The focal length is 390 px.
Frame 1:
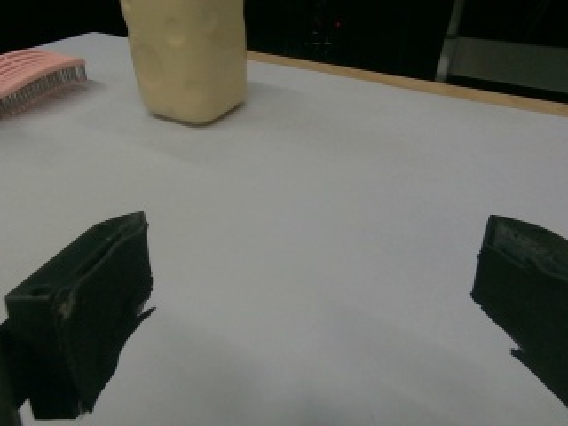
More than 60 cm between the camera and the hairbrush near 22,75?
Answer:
No.
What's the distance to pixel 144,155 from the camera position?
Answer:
31 cm.
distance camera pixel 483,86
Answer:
157 cm.
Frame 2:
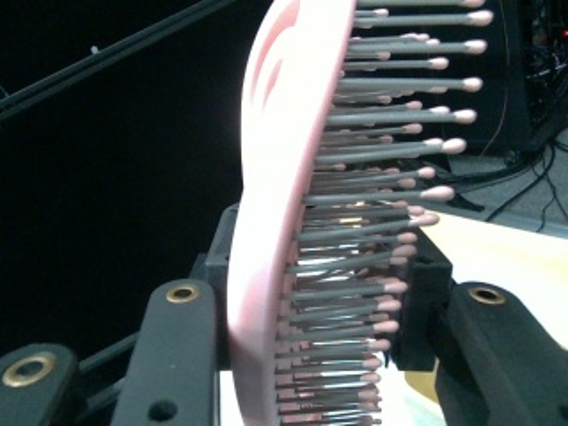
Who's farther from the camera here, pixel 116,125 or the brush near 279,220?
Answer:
Pixel 116,125.
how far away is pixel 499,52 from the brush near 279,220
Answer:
159 cm.
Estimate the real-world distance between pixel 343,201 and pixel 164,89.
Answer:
111 cm.
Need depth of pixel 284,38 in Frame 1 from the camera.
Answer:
165 cm.
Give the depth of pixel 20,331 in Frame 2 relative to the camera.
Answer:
99 cm.
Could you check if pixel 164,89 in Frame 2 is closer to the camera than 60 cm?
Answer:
No.
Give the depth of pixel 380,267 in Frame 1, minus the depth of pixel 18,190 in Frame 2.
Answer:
-70 cm.
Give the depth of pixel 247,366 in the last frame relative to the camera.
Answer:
7 cm.
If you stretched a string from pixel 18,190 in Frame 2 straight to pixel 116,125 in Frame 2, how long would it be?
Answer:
29 cm.
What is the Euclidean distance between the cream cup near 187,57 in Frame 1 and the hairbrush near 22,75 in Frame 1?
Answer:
18 cm.
